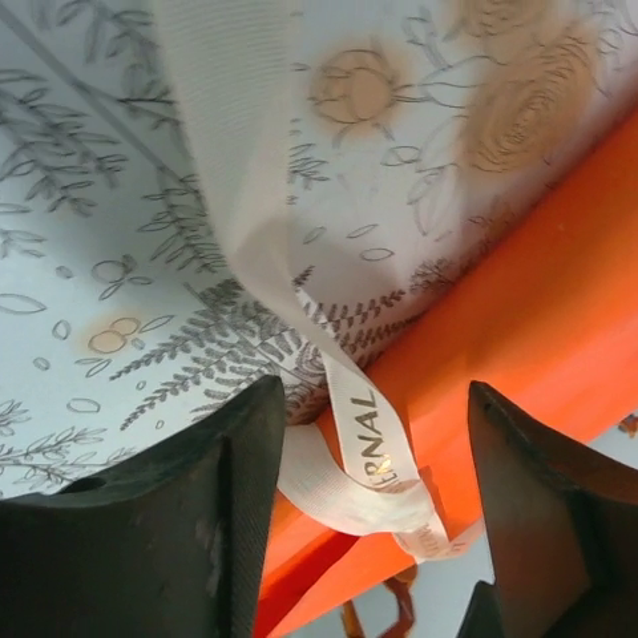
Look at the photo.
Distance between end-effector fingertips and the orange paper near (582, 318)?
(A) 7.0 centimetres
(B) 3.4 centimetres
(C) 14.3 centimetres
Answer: (A) 7.0 centimetres
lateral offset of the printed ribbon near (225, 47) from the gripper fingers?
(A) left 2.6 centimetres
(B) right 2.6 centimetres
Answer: (A) left 2.6 centimetres
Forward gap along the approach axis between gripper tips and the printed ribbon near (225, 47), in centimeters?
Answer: 1.0 centimetres.
